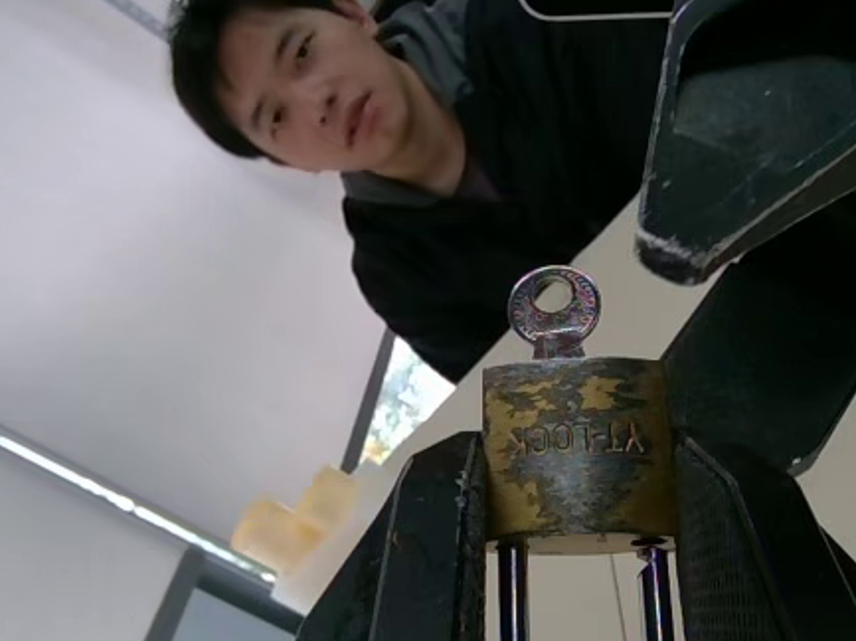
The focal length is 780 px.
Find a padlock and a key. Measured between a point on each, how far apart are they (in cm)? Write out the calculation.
Padlock: at (576, 452), depth ≈ 9.4 cm
Key: at (556, 311), depth ≈ 11.3 cm
Offset in the image plane ≈ 1.9 cm
Depth offset = 11.3 - 9.4 = 1.9 cm
Total distance = sqrt(offset in the image plane^2 + depth offset^2) = sqrt(1.9^2 + 1.9^2) = 2.7 cm
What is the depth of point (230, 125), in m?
0.817
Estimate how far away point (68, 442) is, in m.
0.911
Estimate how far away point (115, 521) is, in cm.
89.1
